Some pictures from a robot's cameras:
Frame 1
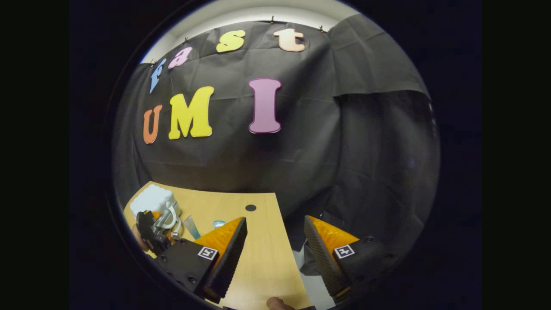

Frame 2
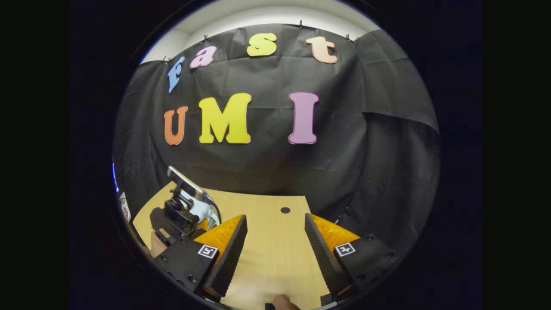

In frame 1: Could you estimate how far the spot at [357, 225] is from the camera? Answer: 0.718 meters.
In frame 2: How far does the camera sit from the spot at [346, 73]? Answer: 0.636 meters.
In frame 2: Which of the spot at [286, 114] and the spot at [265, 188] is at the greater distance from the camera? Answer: The spot at [265, 188].
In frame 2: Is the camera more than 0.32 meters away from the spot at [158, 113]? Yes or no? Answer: Yes.
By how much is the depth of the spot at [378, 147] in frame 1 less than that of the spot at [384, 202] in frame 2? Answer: 0.118 meters.
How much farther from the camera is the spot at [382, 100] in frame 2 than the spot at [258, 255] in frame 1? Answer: 0.182 meters.
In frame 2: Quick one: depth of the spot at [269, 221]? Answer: 0.670 meters.
